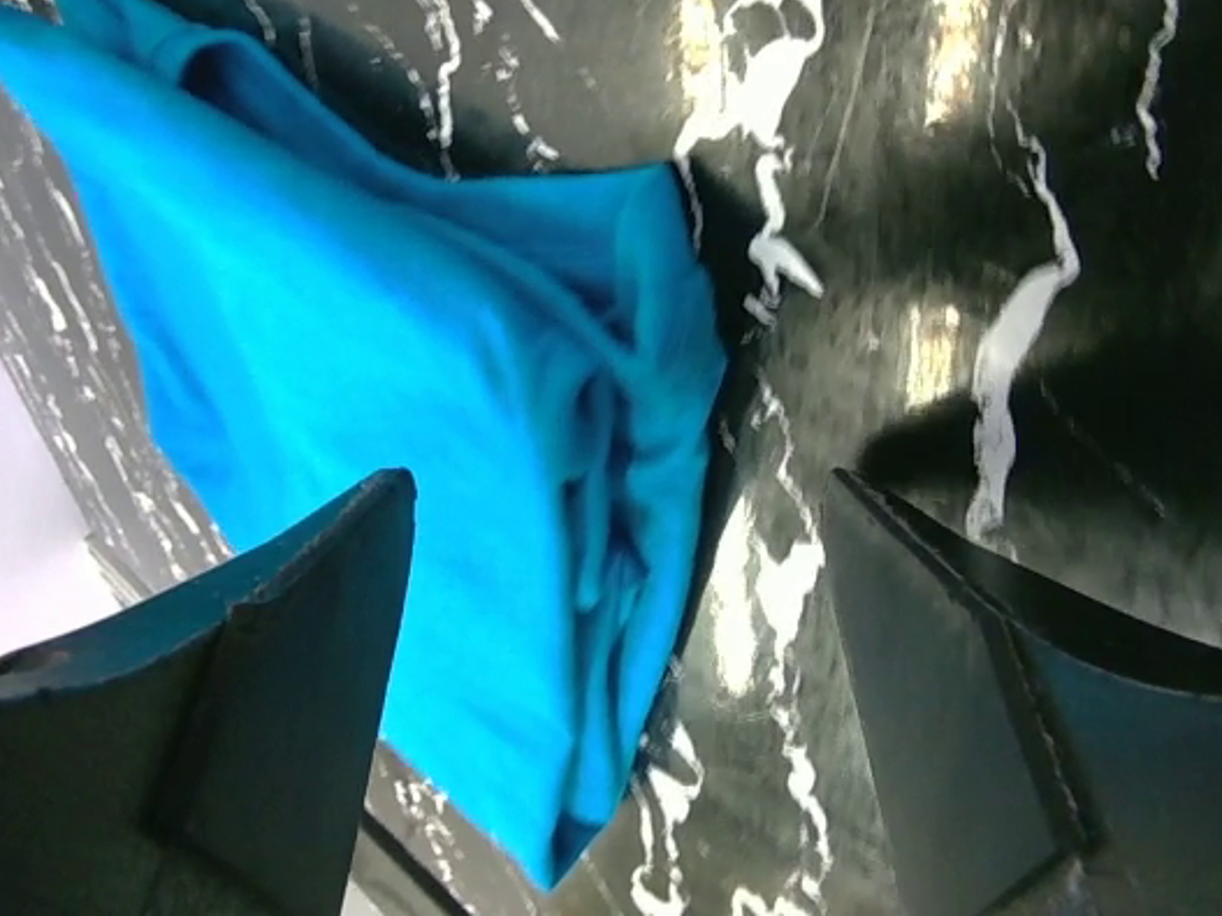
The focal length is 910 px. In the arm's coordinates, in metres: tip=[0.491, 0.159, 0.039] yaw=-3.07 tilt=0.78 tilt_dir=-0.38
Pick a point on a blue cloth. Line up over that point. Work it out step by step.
Blue cloth: pixel (342, 314)
Going straight down, the gripper lands at: (690, 433)
Gap right in the image ≈ -0.068 m
Gap up in the image ≈ 0.010 m
Image right, in the arm's axes = (cos(yaw), sin(yaw)) = (cos(-3.07), sin(-3.07)) = (-0.997, -0.072)
Image up, in the arm's axes = (-sin(yaw), cos(yaw)) = (0.072, -0.997)
Move = gap right * image right + gap up * image up = -0.068 * (-0.997, -0.072) + 0.010 * (0.072, -0.997) = (0.069, -0.005) m
Goal = tip + move = (0.491, 0.159) + (0.069, -0.005) = (0.560, 0.154) m
Distance to move = sqrt(0.069^2 + (-0.005)^2) = 0.069 m
Lined up before the move (within 0.02 m)? 0.069 >= 0.02, so no
